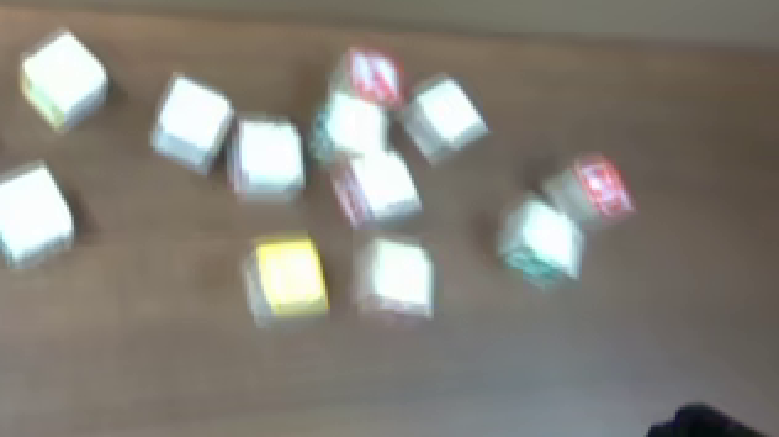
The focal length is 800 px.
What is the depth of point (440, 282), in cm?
44.7
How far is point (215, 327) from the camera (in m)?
0.40
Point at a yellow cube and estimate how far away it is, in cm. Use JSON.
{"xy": [282, 275], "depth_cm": 38.9}
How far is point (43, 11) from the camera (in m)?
0.44
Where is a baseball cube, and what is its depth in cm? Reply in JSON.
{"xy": [65, 77], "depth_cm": 39.4}
